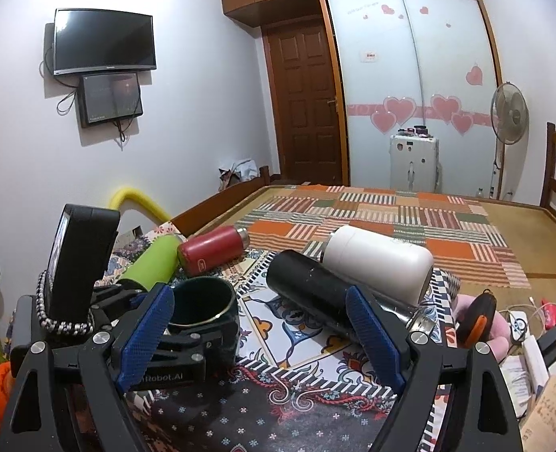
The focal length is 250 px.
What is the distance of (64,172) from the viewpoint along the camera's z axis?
2.954ft

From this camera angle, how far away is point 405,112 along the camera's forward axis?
1.754 meters

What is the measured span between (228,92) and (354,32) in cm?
134.9

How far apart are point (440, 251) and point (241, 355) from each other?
751 millimetres

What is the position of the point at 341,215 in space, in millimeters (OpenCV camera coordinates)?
(279, -47, 1061)

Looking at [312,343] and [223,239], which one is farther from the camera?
[223,239]

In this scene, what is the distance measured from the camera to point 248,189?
1.425 meters

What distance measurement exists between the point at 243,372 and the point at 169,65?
195.5 cm

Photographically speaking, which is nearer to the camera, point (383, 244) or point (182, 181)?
point (383, 244)

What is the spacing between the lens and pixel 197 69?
171.0cm

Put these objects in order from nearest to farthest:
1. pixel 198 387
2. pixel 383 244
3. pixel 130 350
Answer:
pixel 130 350 < pixel 198 387 < pixel 383 244

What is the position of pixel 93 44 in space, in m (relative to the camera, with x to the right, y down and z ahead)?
(-0.978, -0.998, 0.784)

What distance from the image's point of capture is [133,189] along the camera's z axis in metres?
1.303

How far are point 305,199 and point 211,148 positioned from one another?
1.152 m

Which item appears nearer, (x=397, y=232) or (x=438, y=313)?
(x=438, y=313)

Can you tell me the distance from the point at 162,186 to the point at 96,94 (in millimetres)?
798

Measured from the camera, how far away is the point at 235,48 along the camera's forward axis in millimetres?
2147

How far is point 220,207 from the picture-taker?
118.4 cm

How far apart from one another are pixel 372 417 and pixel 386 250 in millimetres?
183

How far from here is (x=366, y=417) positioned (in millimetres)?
162

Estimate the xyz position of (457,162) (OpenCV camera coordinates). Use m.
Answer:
(1.583, -0.541, 1.692)

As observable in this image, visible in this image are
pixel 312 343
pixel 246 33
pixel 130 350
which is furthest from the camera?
pixel 246 33

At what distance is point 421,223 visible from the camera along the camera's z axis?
0.902 metres
